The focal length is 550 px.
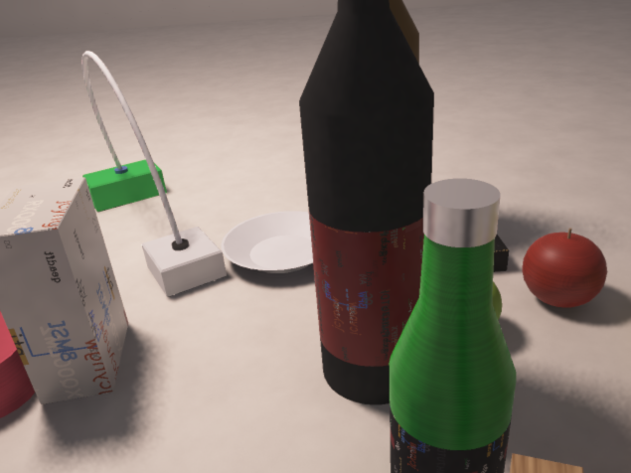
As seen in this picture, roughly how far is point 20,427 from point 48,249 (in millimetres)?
156

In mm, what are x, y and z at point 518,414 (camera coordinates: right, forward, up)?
(153, 412, -134)

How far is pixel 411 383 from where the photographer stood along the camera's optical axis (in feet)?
0.817

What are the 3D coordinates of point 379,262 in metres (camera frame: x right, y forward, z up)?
(0.043, 0.368, -0.018)

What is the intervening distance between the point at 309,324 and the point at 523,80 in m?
0.989

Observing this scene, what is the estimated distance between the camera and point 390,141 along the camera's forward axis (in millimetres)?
328

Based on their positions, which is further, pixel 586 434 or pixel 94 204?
pixel 94 204

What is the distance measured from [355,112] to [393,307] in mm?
143

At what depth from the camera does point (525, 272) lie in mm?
518

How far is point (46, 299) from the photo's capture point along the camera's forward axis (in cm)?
41.3

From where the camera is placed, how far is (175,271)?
577 mm

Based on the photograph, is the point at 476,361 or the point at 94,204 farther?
the point at 94,204

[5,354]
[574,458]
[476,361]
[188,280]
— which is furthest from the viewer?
[188,280]

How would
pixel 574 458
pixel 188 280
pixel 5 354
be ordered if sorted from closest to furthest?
pixel 574 458, pixel 5 354, pixel 188 280

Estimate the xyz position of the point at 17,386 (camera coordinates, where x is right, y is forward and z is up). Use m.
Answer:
(-0.247, 0.453, -0.124)

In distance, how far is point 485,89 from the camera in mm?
1221

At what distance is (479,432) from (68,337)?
0.327 m

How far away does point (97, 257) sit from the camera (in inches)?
18.77

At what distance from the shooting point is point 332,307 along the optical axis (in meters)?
0.402

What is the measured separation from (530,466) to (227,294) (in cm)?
35.0

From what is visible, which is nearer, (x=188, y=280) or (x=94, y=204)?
(x=188, y=280)

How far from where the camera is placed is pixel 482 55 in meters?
1.546

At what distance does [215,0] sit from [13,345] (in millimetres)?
2433
